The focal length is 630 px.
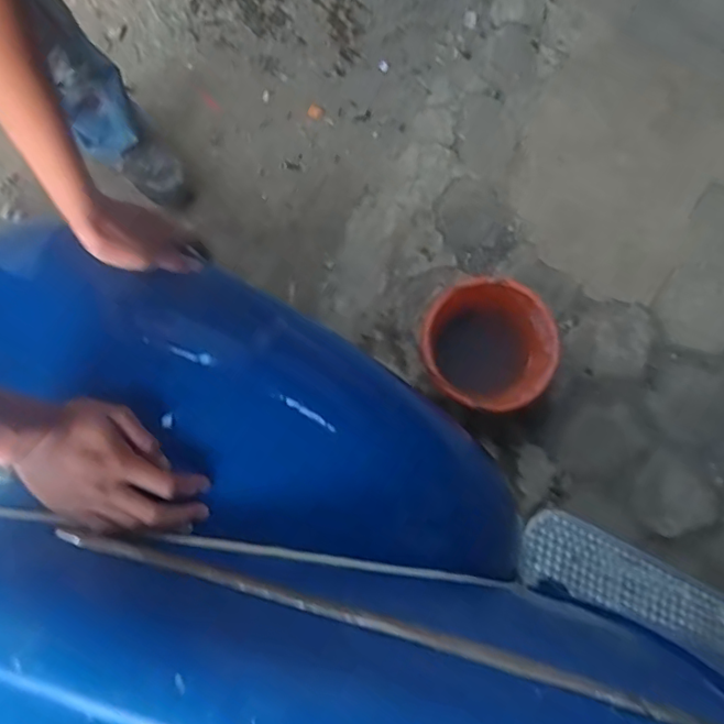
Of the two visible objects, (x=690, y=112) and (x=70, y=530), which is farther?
(x=690, y=112)

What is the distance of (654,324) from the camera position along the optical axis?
1.302 m

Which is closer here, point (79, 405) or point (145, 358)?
point (79, 405)

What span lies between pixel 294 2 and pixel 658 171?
2.955 feet

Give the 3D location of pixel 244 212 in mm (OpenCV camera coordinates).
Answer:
(-249, -316, 1329)

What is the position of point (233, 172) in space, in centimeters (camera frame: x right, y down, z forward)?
(-27.2, -40.3, 132.8)

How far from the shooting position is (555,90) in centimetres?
141.0

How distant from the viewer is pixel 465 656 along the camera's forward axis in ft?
1.571

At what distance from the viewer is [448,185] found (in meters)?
1.344

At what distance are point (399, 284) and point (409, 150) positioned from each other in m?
0.307

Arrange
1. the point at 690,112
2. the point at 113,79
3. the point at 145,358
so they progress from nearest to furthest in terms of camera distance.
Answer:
the point at 145,358
the point at 113,79
the point at 690,112

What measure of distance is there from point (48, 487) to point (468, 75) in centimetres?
125.1

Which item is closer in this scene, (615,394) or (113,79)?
(113,79)

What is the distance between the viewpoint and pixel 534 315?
114.0 centimetres

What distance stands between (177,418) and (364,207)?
0.781m

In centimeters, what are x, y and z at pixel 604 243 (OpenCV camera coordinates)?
(52.7, -25.7, 136.0)

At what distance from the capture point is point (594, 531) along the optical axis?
108.5cm

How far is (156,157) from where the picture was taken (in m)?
1.298

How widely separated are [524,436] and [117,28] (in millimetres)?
1219

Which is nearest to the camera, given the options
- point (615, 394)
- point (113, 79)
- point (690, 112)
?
point (113, 79)

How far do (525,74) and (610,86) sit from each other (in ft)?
0.617

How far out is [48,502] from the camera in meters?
0.519

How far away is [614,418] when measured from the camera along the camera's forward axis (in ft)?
4.128
